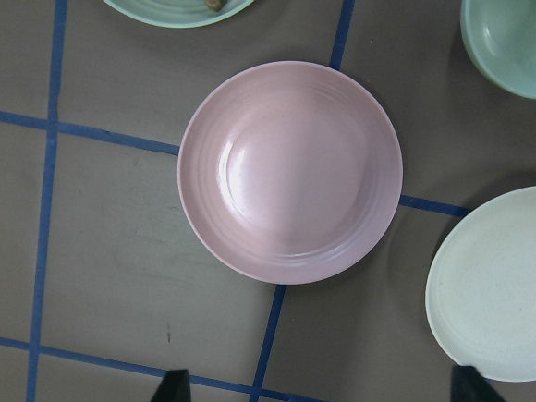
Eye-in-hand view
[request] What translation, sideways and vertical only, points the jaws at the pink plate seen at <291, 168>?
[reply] 1 cm left, 8 cm up
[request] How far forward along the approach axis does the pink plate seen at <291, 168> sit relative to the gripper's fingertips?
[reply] 23 cm
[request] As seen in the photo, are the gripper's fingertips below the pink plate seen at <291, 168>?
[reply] yes
